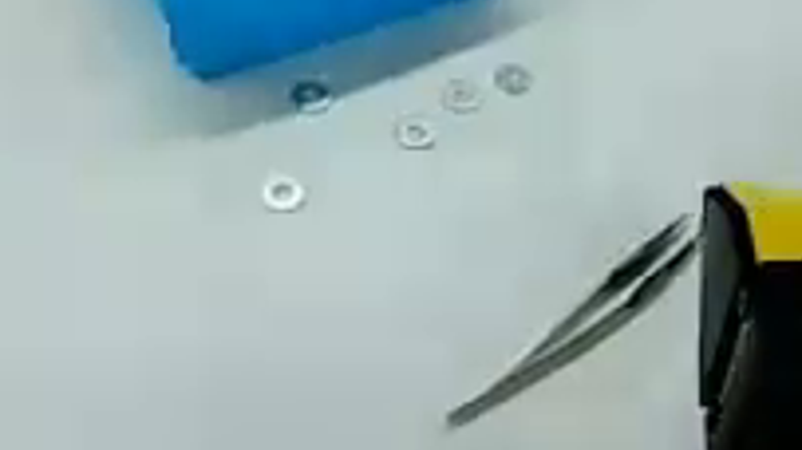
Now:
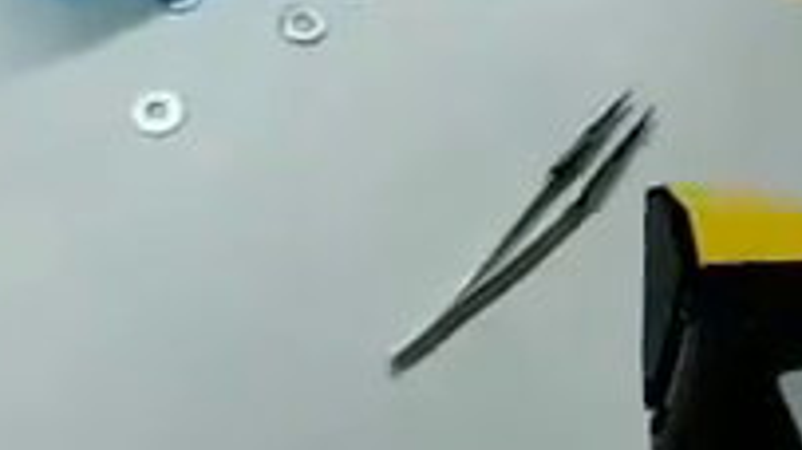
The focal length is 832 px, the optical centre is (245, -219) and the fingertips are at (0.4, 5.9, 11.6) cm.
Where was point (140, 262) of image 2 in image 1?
[250, 318]
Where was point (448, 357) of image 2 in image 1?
[499, 419]
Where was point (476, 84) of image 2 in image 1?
[557, 195]
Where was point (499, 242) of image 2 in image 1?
[555, 327]
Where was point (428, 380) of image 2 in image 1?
[480, 439]
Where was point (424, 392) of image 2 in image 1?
out of view
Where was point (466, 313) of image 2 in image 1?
[521, 383]
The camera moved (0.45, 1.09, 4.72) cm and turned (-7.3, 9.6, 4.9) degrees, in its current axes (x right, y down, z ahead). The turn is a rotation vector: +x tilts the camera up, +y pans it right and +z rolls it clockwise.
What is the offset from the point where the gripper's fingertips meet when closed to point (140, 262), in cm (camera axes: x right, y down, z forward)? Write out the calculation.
In image 1: (250, 318)
Lens distortion: too large to triangulate
Depth ≈ 20.1 cm
Right of the camera ≈ -2.9 cm
Down from the camera ≈ 13.3 cm
Offset = (right, down, depth) − fingertips = (-2.9, 13.3, 20.1) − (0.4, 5.9, 11.6) = (-3.3, 7.4, 8.5) cm
Between the fingers? no
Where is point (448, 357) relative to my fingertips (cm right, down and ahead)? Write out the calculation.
In image 1: (499, 419)
Lens distortion: too large to triangulate
Depth ≈ 17.8 cm
Right of the camera ≈ 5.4 cm
Down from the camera ≈ 15.3 cm
Offset = (right, down, depth) − fingertips = (5.4, 15.3, 17.8) − (0.4, 5.9, 11.6) = (5.0, 9.4, 6.2) cm
Between the fingers? no
